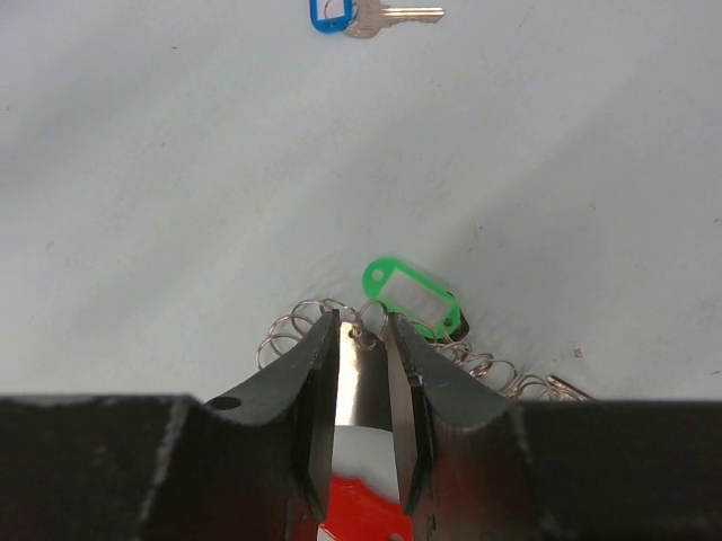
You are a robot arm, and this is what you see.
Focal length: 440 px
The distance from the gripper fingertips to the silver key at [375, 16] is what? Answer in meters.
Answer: ~0.170 meters
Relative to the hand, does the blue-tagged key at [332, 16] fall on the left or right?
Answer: left
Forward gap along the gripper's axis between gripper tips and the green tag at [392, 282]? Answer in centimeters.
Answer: ~4.6 centimeters
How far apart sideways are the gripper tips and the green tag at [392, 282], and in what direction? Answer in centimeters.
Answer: 1.3 centimeters to the right
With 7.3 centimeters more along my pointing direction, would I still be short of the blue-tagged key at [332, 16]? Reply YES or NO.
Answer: YES
